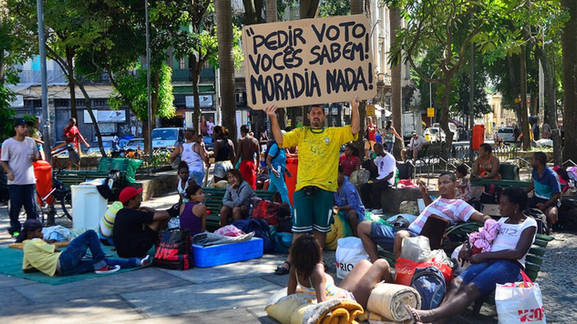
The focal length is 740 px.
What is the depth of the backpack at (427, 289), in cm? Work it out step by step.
Edges: (428, 266), (428, 309)
Physical size ≈ 36.0 cm
Apparent size = 309 − 266 = 43 px
Depth = focal length × physical size / apparent size = 740 × 36.0 / 43 = 619.5 cm
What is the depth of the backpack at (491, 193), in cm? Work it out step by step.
Edges: (479, 201), (502, 187)
Physical size ≈ 39.1 cm
Apparent size = √((502 − 479)² + (201 − 187)²) = 27 px
Depth = focal length × physical size / apparent size = 740 × 39.1 / 27 = 1071.6 cm
